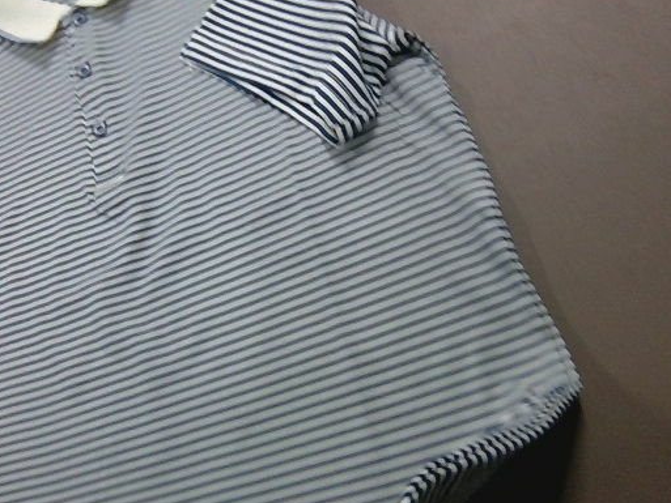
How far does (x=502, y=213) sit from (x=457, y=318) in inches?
2.57

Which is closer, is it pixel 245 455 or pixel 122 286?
pixel 245 455

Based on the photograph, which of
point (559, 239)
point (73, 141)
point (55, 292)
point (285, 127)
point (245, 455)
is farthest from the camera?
point (73, 141)

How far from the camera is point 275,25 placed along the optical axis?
0.396 meters

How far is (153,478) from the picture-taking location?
357mm

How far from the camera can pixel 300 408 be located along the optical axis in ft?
1.095

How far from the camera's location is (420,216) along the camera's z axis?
33.8cm

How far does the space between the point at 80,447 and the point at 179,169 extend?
18.7cm

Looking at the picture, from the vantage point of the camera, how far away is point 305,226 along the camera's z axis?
0.362 metres

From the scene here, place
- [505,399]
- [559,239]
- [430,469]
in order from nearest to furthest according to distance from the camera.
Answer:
[430,469], [505,399], [559,239]

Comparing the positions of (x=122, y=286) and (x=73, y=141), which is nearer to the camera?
(x=122, y=286)

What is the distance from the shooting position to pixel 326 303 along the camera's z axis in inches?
13.58

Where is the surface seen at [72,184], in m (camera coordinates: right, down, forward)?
(-0.187, -0.048, 0.444)

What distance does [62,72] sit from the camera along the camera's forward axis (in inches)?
18.77

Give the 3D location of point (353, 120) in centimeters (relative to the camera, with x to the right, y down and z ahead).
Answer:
(1.1, -7.7, 35.5)

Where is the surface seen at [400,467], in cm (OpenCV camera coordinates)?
(3.3, 10.9, 30.4)

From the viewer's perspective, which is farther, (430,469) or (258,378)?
(258,378)

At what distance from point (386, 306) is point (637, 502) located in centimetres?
15.4

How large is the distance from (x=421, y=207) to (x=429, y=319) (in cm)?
6.4

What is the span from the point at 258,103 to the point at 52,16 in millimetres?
212

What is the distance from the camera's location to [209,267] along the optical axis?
0.381 meters

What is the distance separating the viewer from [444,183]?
1.104ft

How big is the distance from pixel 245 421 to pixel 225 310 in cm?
6.7
